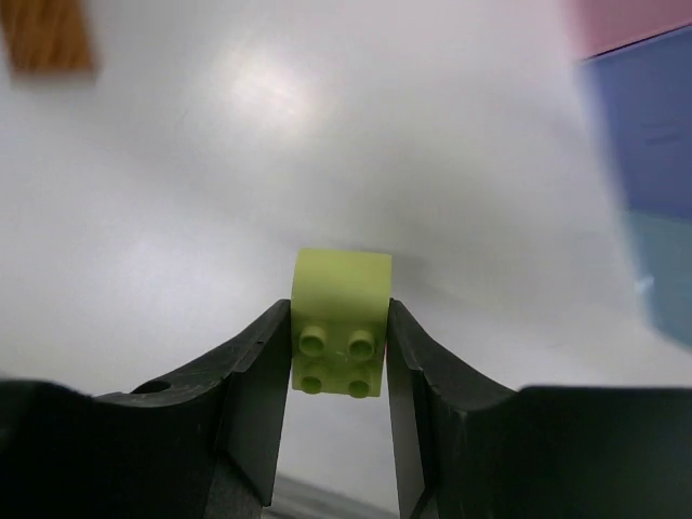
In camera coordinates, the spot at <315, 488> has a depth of 9.9 inches.
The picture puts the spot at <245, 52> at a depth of 7.6 inches.
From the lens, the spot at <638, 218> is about 7.6 inches away.
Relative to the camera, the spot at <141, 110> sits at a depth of 7.7 inches.
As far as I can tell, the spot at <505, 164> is 8.3 inches from the camera.
